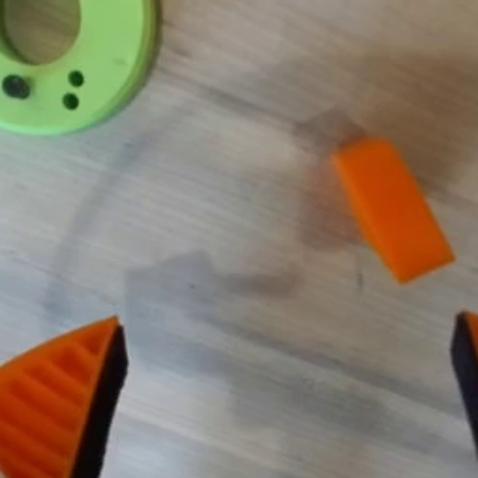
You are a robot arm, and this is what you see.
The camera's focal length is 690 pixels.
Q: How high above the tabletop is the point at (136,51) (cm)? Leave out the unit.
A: 1.9
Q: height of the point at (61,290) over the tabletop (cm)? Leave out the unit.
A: 0.0
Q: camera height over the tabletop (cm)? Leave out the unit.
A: 29.7
